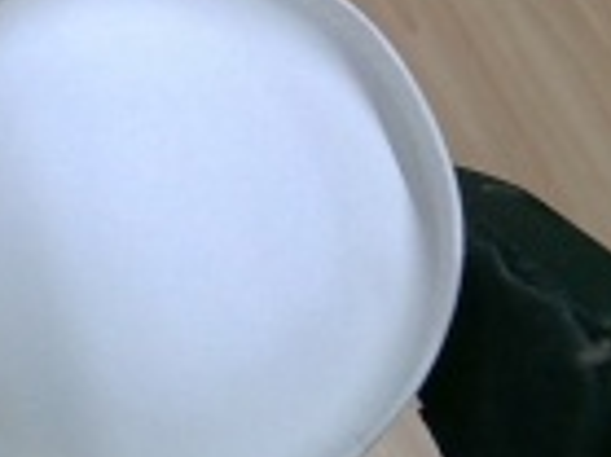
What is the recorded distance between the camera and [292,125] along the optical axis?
0.092m

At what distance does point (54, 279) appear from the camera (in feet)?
0.266

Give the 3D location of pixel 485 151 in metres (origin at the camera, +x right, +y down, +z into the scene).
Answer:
(0.068, -0.031, 0.408)

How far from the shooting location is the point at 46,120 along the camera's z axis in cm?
8.6

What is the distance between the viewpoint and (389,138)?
0.307ft

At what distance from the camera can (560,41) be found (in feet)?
1.422

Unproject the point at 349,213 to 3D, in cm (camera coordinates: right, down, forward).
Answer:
(0.4, -0.1, 9.0)

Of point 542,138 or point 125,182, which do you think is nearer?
point 125,182

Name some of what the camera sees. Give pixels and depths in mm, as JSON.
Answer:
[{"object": "top cup", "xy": [147, 235], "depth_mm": 84}]

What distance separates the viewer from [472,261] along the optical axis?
91 mm

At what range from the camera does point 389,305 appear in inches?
3.43

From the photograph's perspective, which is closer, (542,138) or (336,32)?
(336,32)

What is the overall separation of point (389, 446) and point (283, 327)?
11.18 inches

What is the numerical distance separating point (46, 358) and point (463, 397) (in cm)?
3.8

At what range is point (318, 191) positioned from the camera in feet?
0.294
